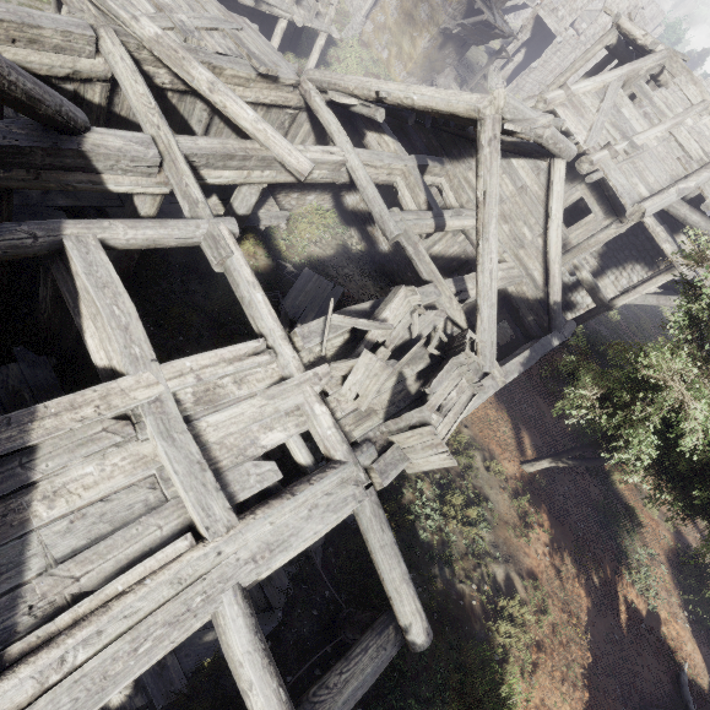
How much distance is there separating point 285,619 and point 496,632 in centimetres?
448

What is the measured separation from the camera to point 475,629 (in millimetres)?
8347

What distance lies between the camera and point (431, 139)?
13.0 m

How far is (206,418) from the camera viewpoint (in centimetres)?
516

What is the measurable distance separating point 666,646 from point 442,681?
26.2 ft

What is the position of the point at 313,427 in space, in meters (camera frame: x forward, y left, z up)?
(5.92, 0.64, -1.09)

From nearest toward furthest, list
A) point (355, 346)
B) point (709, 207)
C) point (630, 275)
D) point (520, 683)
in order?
1. point (355, 346)
2. point (520, 683)
3. point (709, 207)
4. point (630, 275)

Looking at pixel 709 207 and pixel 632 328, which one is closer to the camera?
pixel 709 207

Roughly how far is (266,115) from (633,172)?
11.8m

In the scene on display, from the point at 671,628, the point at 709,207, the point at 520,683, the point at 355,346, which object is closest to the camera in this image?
the point at 355,346

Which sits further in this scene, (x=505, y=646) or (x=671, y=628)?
(x=671, y=628)

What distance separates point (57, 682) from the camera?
3.36 meters

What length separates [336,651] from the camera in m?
7.23

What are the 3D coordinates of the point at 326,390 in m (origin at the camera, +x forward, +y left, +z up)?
(6.39, 0.47, -0.58)

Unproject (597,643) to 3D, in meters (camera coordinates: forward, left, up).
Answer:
(9.90, -5.95, -7.09)

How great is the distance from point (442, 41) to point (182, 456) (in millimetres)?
32618

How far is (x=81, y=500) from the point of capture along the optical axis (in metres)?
4.05

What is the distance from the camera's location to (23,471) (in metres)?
3.83

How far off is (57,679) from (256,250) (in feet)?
38.4

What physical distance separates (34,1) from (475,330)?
17.7m

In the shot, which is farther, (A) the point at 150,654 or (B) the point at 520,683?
(B) the point at 520,683

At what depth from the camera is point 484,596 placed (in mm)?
8922

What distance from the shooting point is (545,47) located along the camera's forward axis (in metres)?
41.7
